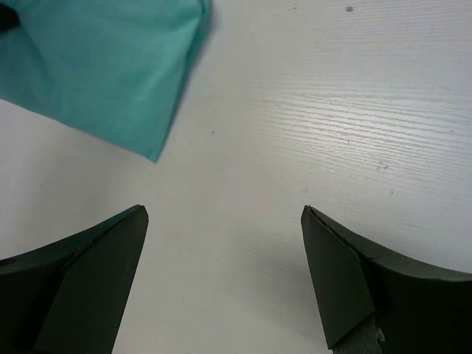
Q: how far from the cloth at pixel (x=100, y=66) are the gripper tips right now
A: I'd put it at 29.8 centimeters.
